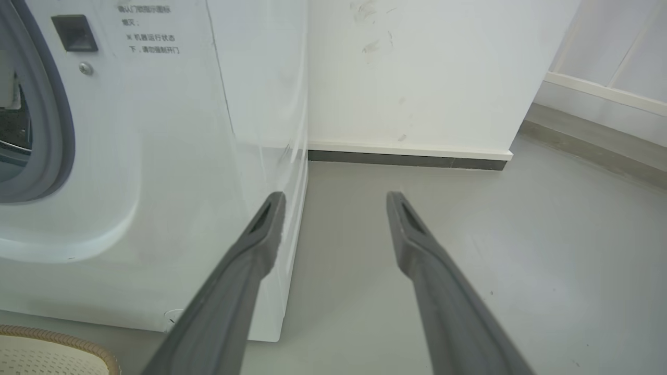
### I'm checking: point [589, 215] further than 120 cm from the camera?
No.

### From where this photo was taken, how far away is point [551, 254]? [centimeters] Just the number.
62.2

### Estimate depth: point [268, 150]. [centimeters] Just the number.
28.1

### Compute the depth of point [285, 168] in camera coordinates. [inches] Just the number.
15.8

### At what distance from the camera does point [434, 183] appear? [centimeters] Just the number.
82.4

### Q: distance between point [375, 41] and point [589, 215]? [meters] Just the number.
0.802

